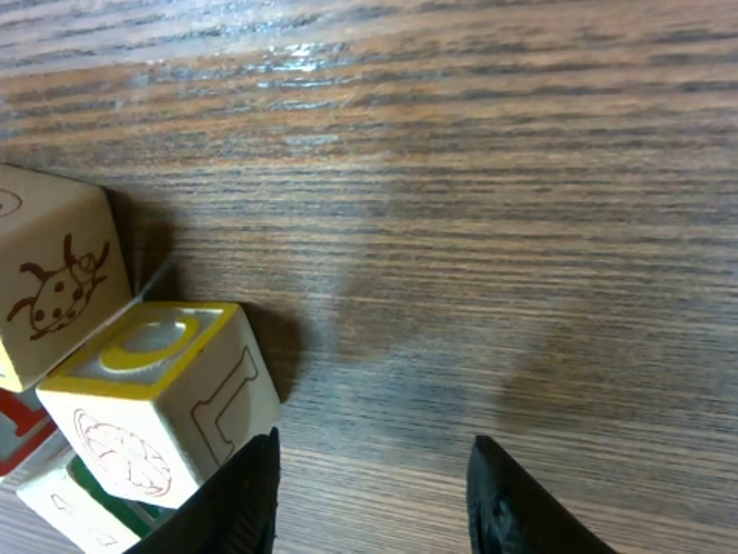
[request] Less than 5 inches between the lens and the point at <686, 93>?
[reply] yep
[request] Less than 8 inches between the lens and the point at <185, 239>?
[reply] yep
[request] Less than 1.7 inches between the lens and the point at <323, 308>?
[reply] nope
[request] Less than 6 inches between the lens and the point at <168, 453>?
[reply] yep
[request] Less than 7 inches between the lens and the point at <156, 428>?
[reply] yep
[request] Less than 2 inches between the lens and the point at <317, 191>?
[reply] nope
